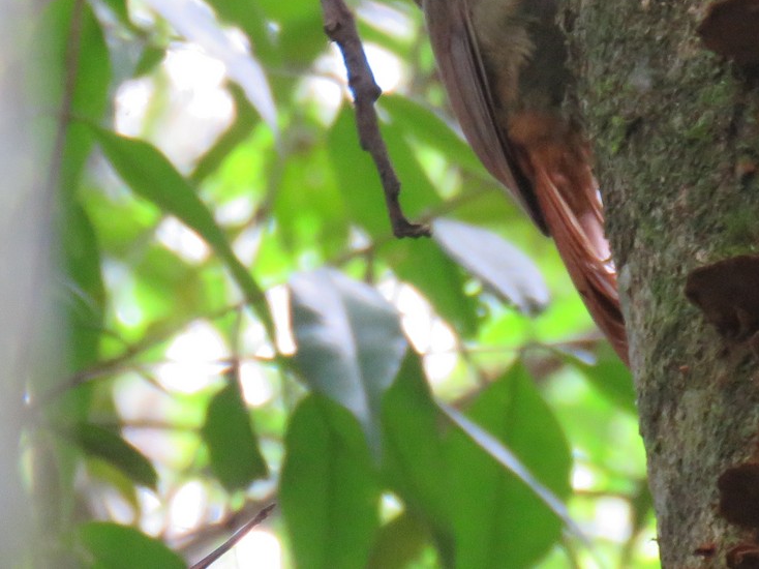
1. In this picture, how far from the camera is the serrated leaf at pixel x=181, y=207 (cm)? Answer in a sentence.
The camera sees the serrated leaf at pixel x=181, y=207 at a depth of 58.6 cm.
